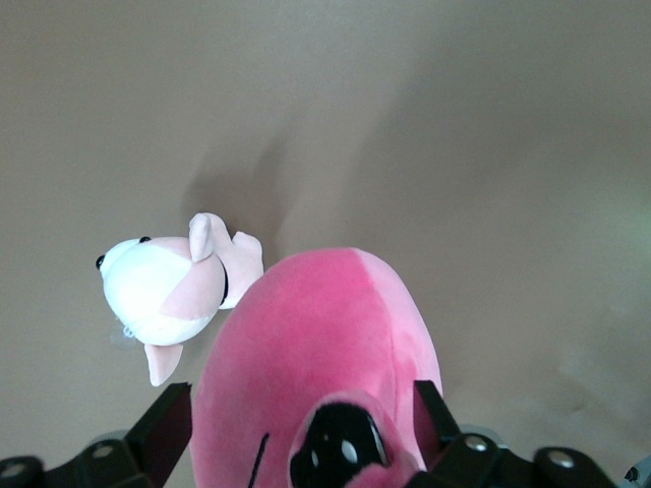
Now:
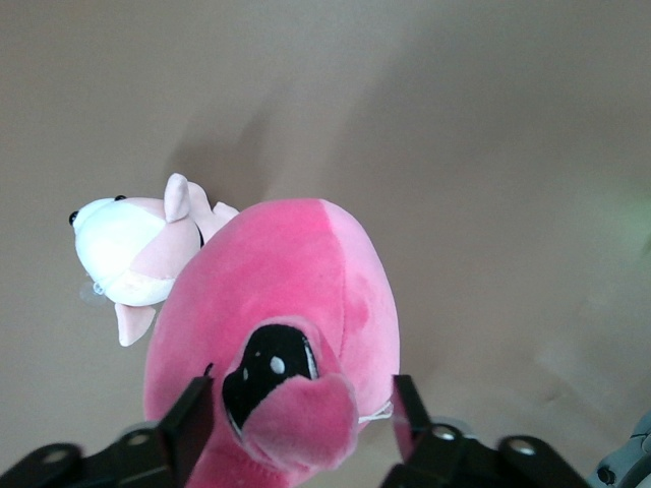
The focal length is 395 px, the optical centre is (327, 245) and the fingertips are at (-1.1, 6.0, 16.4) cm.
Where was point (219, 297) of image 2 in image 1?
[269, 364]
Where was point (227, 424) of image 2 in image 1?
out of view
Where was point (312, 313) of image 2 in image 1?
[366, 379]
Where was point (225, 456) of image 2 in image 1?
out of view
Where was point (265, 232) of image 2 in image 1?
[308, 292]
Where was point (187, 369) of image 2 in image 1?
[242, 438]
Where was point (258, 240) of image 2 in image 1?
[302, 301]
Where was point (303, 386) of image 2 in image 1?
[381, 478]
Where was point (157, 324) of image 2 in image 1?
[201, 383]
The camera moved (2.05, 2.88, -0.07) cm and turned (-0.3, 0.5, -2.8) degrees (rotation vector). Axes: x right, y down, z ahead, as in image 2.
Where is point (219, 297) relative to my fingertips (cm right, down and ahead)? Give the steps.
In image 1: (269, 364)
Lens distortion: small
Corrected for the turn = (269, 364) rotated by (0.3, -0.5, 2.8) degrees = (260, 359)
Shift in y = 359 - 297 = 62 px
Pixels from centre = 359 - 245 = 114 px
Depth = (focal length * move down - pixels from centre * move ahead) / shift = (395 * 2.88 - 114 * (-0.07)) / 62 = (1137.6 - (-7.98)) / 62 = 1145.58 / 62 = 18.5 cm
Right of the camera = (x - centre x) * depth / focal length = (219 - 327) * 18.5 / 395 = -5.1 cm
Down from the camera = (y - centre y) * depth / focal length = (297 - 245) * 18.5 / 395 = 2.4 cm
From the fingertips = (right, down, depth) - fingertips = (-5.1, 2.4, 18.5) - (-1.1, 6.0, 16.4) = (-4.0, -3.6, 2.1) cm
Between the fingers? no
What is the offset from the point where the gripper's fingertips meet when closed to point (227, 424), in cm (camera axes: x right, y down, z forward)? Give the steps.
In image 1: out of view, so can't triangulate
Estimated depth ~ 14.9 cm
Right of the camera = (x - centre x) * depth / focal length = (227 - 327) * 14.9 / 395 = -3.8 cm
Down from the camera = (y - centre y) * depth / focal length = (424 - 245) * 14.9 / 395 = 6.8 cm
From the fingertips = (right, down, depth) - fingertips = (-3.8, 6.8, 14.9) - (-1.1, 6.0, 16.4) = (-2.7, 0.8, -1.5) cm
Between the fingers? maybe
